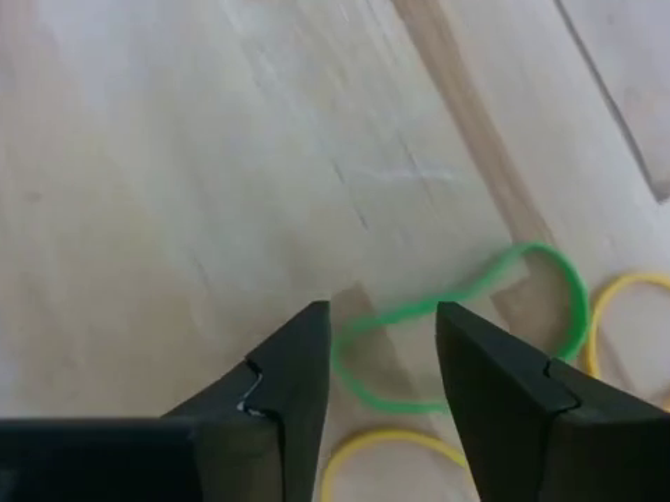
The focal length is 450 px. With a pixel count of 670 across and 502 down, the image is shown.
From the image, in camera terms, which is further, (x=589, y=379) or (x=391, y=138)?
(x=391, y=138)

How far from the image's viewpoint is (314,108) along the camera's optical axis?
0.125m

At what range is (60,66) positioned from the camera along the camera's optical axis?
0.123m

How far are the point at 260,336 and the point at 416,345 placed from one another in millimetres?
42

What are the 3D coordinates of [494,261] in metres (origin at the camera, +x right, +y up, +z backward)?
(0.044, -0.003, -0.124)

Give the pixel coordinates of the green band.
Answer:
[432, 304]

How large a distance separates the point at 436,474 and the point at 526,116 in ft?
0.337

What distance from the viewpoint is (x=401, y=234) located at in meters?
0.124

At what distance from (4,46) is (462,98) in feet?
0.408

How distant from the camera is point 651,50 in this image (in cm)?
12.9

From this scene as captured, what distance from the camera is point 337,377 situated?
121 mm

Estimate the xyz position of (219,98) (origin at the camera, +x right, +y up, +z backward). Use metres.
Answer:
(-0.031, 0.042, -0.124)

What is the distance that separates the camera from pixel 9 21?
123 millimetres

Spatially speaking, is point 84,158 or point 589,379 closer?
point 589,379

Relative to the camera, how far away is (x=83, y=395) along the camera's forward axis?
11.9cm

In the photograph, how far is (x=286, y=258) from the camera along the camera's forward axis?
12.3 centimetres
